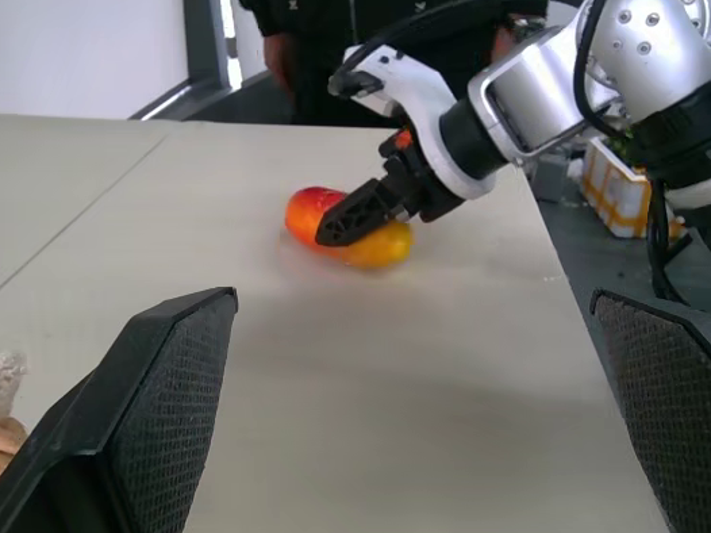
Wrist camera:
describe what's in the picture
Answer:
A silver and white robot arm with a black gripper is at a red and yellow fruit-like object on a pale table, with another gripper's black fingers in the foreground and a person standing behind.
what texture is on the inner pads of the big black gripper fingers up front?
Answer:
a fine raised grid
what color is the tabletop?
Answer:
The tabletop is off-white.
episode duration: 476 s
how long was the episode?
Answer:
476 s
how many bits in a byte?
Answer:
8 bits
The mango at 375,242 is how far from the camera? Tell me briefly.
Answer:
It's about 0.360 m away.
